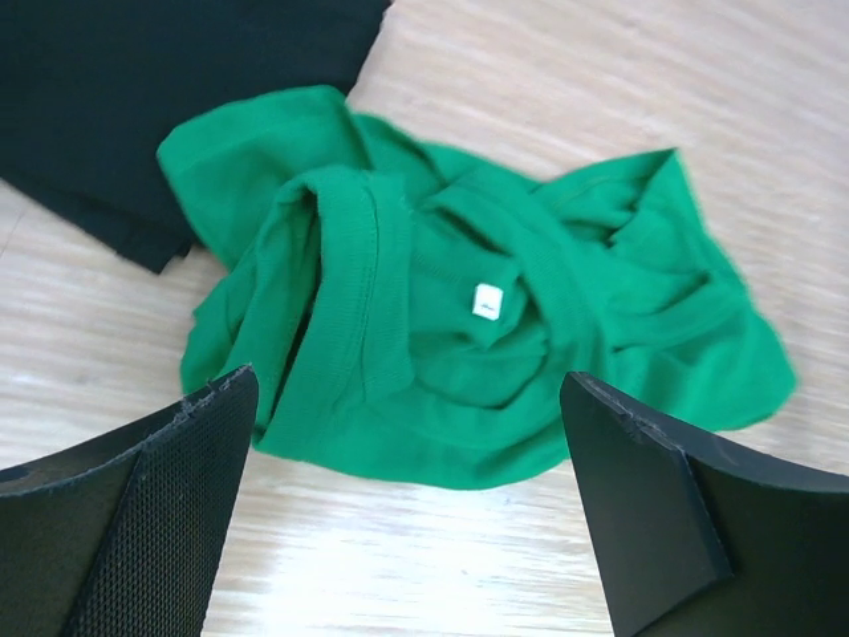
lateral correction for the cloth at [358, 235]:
Left
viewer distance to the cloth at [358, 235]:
20.8 cm
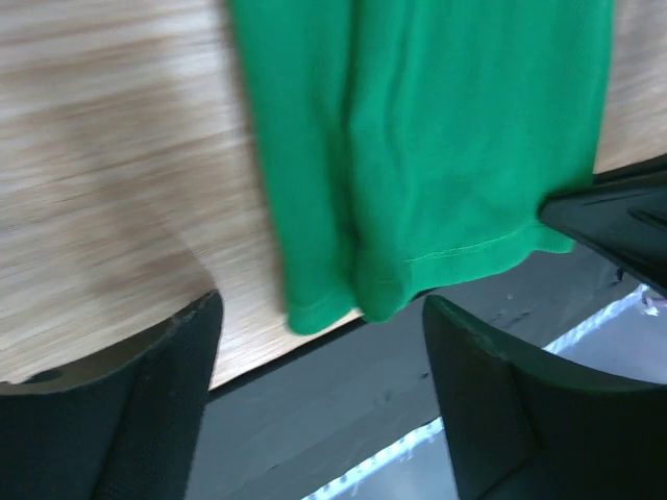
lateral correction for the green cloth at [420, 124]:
Right
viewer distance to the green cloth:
15.0 cm
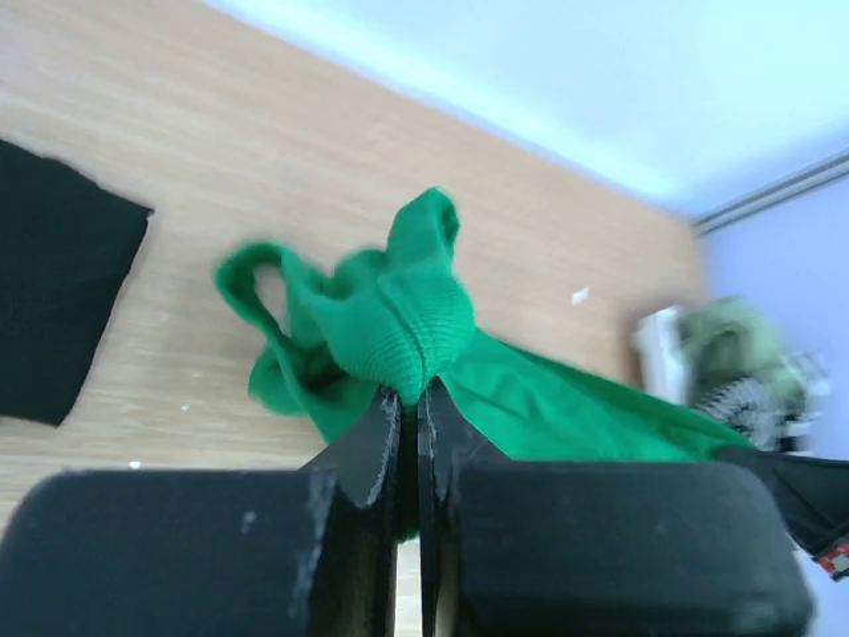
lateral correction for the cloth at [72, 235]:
Left
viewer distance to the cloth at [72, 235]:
36.0 cm
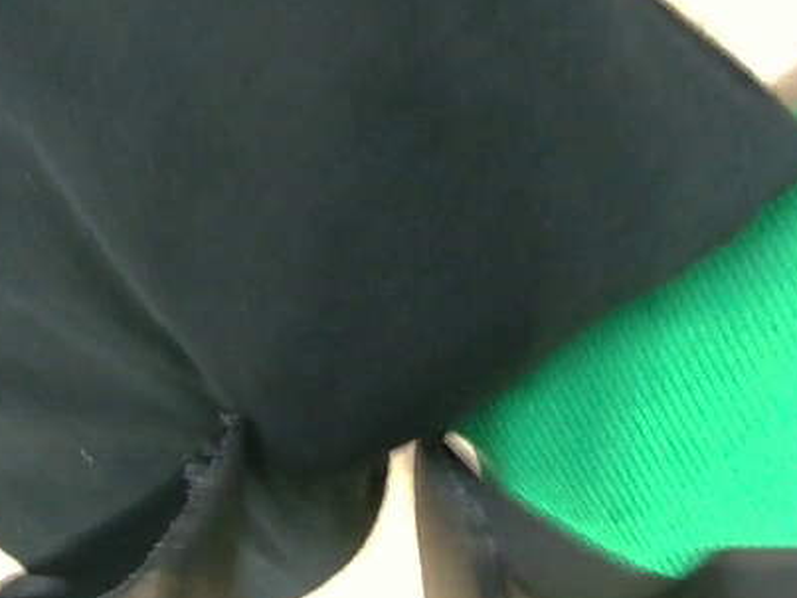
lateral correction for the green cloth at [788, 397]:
Right
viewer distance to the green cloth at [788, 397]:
11.0 cm
